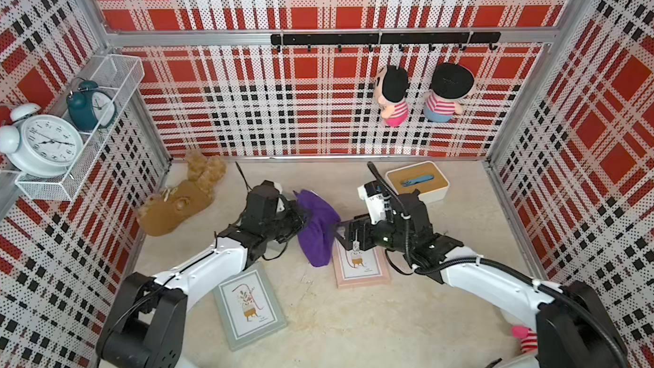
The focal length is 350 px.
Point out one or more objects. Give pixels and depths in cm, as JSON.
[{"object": "black hook rail", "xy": [492, 39], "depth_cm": 90.0}, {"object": "doll with pink clothes", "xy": [391, 89], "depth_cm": 99.3}, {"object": "brown plush toy", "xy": [164, 211], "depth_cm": 98.1}, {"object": "white wire shelf basket", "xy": [120, 76], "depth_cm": 92.1}, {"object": "green picture frame", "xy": [249, 314], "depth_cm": 87.4}, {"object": "doll with blue clothes", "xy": [452, 82], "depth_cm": 94.0}]
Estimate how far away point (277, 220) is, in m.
0.765
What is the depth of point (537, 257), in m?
1.043
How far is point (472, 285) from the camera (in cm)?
56.7
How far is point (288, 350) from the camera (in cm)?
83.4
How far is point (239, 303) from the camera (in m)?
0.896
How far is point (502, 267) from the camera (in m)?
0.534
